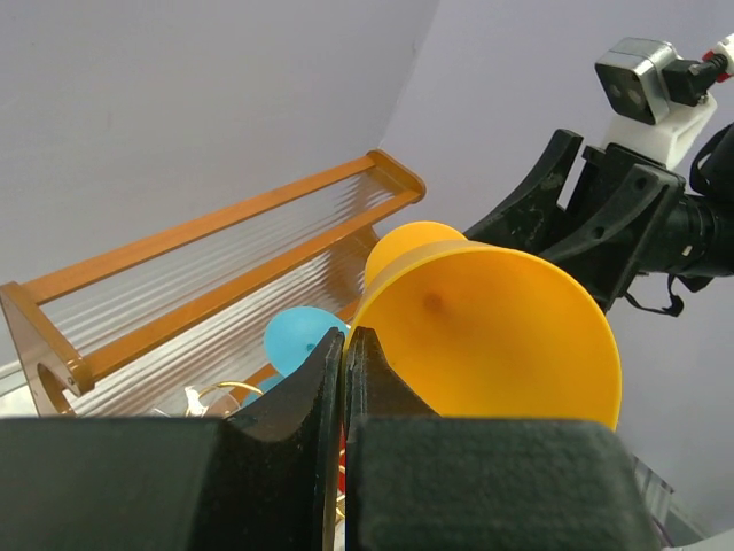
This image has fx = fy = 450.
* **viewer distance to the point at (270,69) (cm):** 58.4
* **measured depth of the point at (330,146) (cm):** 80.4
* **lens-to-point at (592,312) distance (cm):** 14.3
* **viewer distance to the point at (426,86) (cm):** 81.8
* **nearest pick (the point at (22,317), the point at (311,528)):** point at (311,528)
* **depth of the point at (584,372) (cm):** 15.2
* **direct distance the point at (270,69)–the point at (22,317) (cm):** 41.9
